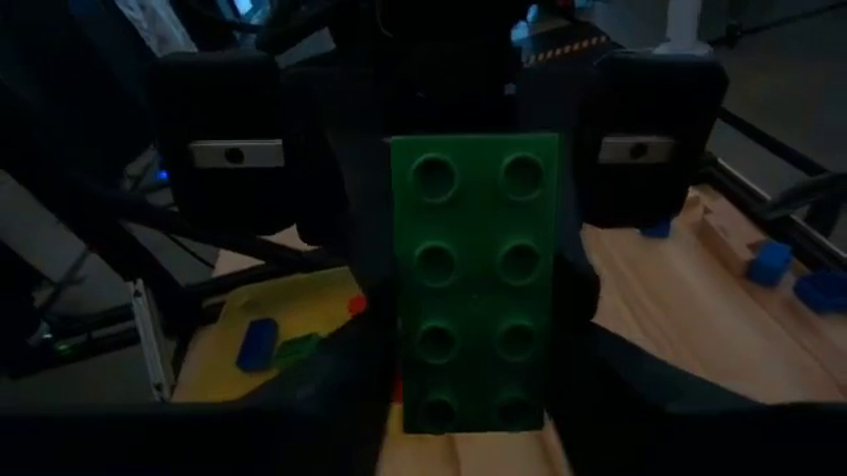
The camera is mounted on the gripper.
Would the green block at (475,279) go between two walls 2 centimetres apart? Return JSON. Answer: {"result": false}
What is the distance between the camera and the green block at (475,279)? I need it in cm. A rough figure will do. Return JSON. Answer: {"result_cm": 9}
